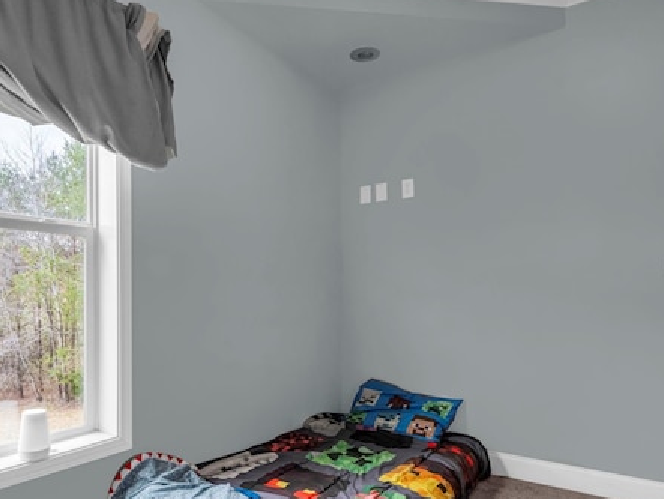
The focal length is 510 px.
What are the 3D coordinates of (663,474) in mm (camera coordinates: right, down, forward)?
(1580, 1086, 2512)

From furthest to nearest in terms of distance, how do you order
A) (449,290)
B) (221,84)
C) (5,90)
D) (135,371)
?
(449,290)
(221,84)
(135,371)
(5,90)

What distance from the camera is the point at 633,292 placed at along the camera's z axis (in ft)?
8.70

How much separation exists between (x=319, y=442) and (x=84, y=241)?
163cm

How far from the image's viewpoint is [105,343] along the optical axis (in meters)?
1.96

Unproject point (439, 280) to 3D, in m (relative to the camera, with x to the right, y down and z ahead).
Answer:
(0.64, 0.20, 3.15)

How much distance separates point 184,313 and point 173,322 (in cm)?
7

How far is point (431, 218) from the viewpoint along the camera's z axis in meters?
3.20

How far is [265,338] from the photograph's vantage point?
2.77 meters

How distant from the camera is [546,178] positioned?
114 inches

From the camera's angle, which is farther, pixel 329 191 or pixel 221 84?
pixel 329 191

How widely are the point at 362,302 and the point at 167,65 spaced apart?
1873 mm

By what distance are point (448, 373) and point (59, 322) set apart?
2179 millimetres

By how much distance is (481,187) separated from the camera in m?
3.07

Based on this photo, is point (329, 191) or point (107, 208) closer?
point (107, 208)

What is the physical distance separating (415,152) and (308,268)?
981 mm

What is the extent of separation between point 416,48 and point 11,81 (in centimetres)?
222

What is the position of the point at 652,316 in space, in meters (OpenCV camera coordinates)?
(1.54, 0.34, 2.60)

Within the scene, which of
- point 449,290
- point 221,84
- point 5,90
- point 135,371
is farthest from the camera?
point 449,290

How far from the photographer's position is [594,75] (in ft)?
9.30

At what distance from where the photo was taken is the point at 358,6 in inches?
104

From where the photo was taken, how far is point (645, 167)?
267cm
